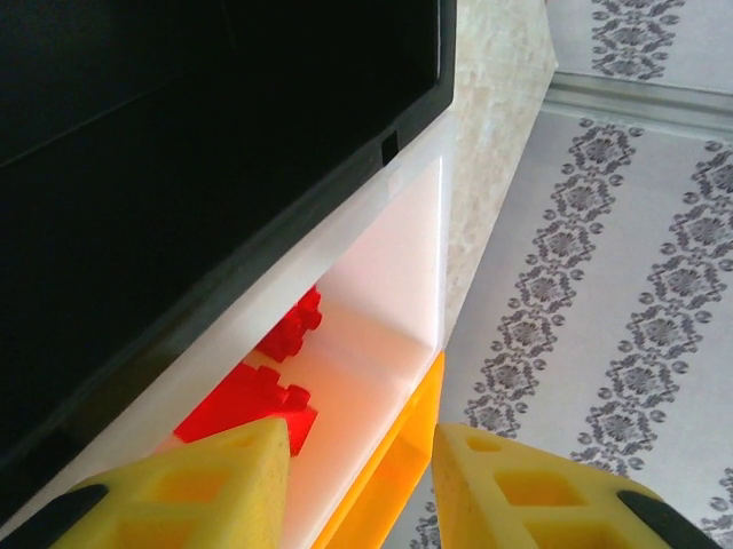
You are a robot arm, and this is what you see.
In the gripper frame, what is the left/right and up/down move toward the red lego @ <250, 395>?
0.042 m left / 0.043 m down
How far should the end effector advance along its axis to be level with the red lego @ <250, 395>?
around 0.064 m
